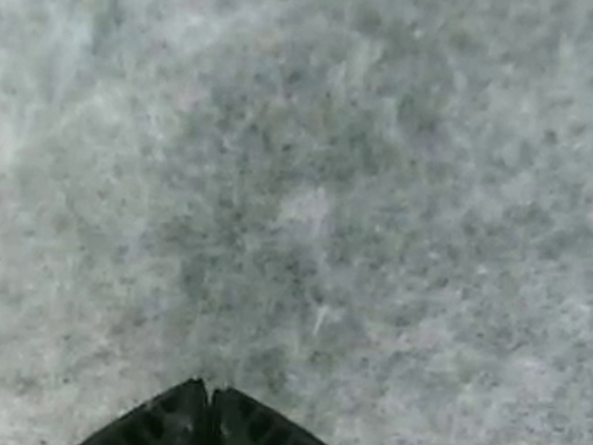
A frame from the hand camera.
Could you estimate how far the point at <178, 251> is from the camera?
~131 mm.
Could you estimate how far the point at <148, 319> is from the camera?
~132 mm.
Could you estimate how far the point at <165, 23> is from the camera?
~124 mm.
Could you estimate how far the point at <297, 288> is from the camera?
~133 mm.
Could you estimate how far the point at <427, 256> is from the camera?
~134 mm.
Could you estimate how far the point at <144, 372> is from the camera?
~134 mm.
